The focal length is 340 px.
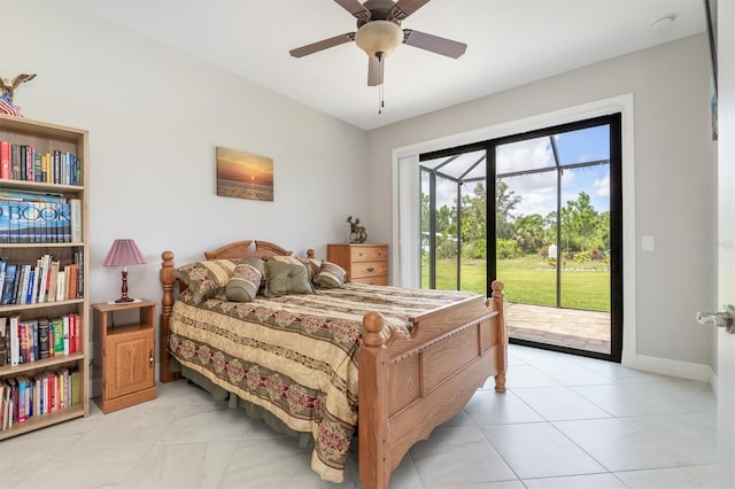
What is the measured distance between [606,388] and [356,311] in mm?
2047

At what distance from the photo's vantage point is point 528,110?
3.46 meters

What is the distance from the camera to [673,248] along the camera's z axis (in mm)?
2756

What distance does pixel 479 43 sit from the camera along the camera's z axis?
9.00 feet

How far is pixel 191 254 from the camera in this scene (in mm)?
2975

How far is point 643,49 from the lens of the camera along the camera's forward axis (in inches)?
112

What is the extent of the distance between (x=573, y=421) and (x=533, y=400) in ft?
1.04

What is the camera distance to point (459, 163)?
4242 mm

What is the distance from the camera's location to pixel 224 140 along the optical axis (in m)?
3.22

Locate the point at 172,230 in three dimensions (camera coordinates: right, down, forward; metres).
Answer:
(-1.65, -0.12, 2.86)

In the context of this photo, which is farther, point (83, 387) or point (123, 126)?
point (123, 126)

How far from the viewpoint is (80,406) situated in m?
2.17

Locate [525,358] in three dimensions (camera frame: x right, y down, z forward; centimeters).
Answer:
(153, 110, 326)

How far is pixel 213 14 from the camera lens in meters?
2.41

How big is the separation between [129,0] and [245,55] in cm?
85

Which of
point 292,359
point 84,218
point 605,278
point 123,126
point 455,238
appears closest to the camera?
point 292,359

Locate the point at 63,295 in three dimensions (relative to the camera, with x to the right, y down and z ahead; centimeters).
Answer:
(-188, 32, 209)

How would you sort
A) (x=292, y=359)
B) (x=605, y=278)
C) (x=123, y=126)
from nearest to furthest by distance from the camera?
(x=292, y=359) → (x=123, y=126) → (x=605, y=278)

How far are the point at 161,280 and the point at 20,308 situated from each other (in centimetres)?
91

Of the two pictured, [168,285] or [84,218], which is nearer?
[84,218]

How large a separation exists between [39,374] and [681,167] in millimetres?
4874

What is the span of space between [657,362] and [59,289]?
4438 mm

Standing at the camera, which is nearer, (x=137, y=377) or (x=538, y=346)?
(x=137, y=377)
